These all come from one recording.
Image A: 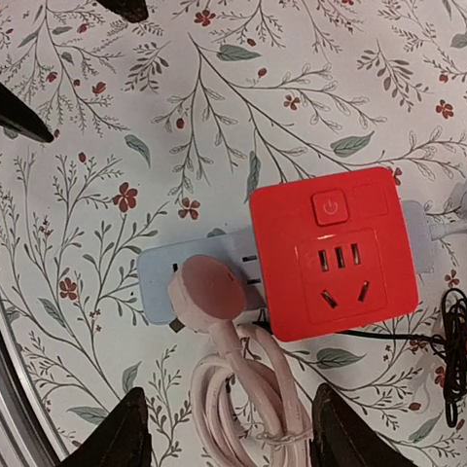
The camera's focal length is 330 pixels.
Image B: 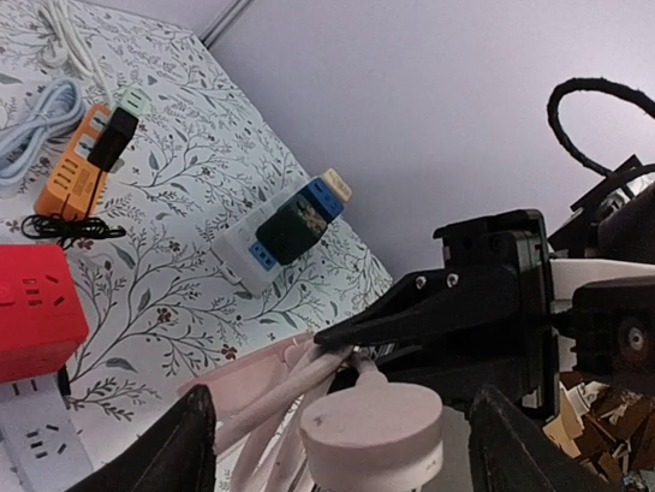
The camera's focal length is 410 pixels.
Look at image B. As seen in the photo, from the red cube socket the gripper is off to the right.
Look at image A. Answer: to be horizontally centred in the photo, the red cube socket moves left.
